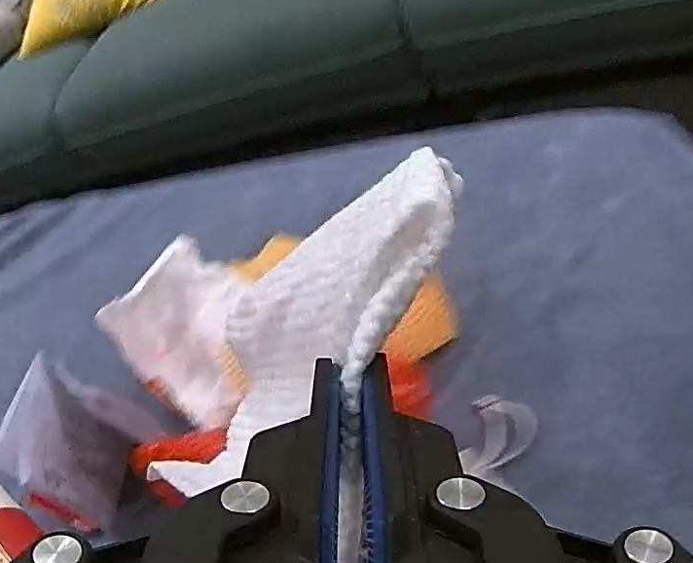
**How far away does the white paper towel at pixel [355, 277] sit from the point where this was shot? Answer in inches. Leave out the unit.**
5.2

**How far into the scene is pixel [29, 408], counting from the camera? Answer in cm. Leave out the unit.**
31.1

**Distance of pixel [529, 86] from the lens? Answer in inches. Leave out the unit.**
42.7

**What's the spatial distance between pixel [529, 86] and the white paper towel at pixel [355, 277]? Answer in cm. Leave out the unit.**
108.1

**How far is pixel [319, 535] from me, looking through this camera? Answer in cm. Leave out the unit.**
8.1

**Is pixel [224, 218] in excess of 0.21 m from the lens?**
yes

